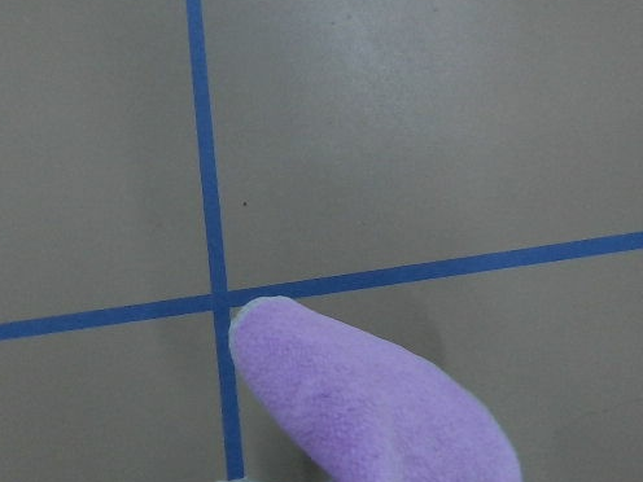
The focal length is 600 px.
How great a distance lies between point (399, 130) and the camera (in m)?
0.369

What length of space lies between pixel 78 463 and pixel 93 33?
0.885 feet

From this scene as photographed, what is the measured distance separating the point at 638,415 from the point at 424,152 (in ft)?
0.635

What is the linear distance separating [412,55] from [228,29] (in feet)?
0.395

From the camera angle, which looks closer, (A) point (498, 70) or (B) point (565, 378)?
(B) point (565, 378)

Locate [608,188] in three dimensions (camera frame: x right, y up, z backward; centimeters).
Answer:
(17.2, 3.1, -35.4)

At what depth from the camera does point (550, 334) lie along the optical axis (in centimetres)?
34.5

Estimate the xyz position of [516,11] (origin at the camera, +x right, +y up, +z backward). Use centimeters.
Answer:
(12.4, 14.6, -37.4)

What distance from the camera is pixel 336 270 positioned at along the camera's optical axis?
0.360m

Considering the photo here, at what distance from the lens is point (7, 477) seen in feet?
1.174

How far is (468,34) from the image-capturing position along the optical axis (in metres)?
0.374

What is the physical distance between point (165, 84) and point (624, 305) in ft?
1.020

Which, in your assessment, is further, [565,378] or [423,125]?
[423,125]

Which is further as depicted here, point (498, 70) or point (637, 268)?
point (498, 70)

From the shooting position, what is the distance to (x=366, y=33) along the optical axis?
38.0 centimetres

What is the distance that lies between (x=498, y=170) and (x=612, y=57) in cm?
10.2

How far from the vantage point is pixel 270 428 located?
347 millimetres

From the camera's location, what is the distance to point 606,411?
0.337 meters

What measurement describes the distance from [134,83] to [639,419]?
36.5 centimetres

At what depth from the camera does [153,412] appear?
1.166 ft

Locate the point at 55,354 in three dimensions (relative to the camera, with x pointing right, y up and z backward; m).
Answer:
(-0.160, -0.068, -0.366)
